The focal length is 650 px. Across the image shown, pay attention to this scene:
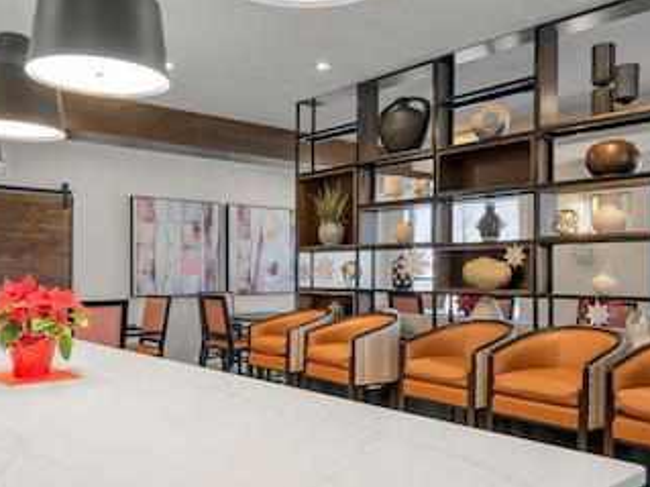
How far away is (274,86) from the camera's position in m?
5.71

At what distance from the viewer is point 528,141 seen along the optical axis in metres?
4.21

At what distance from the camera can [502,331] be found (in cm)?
395

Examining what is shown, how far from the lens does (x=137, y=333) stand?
6.67 m

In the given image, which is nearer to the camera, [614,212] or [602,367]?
[602,367]

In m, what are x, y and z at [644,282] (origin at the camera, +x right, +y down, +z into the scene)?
(3.16, 0.39, 6.41)

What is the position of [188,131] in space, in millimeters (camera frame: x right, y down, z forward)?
(-1343, -1089, 6548)

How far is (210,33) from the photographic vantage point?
4503mm

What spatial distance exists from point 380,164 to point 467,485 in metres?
4.13

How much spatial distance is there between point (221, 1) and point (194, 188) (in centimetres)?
435

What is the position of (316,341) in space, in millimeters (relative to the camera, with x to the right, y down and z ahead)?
(-60, 726, 4776)

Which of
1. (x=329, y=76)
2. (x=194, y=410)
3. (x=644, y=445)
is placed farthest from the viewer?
(x=329, y=76)

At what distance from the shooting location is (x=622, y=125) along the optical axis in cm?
381

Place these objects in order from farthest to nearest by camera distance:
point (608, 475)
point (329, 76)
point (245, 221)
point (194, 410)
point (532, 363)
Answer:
point (245, 221) > point (329, 76) > point (532, 363) > point (194, 410) > point (608, 475)

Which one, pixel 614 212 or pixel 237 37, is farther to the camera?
pixel 237 37

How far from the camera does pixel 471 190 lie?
453cm

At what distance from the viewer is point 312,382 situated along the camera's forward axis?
534 cm

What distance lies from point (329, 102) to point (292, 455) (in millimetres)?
5113

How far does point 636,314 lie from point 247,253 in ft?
18.2

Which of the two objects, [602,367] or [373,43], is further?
[373,43]

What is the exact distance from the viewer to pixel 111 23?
1.86 metres

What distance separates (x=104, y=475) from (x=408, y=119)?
4.00 metres

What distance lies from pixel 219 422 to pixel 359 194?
3786 mm
